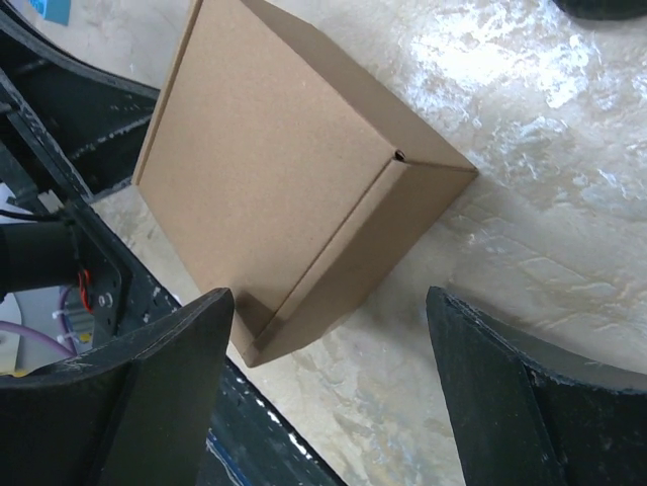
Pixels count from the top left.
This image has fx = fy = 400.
measured depth of the taped box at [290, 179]: 5.0 inches
lateral correction for the taped box: left
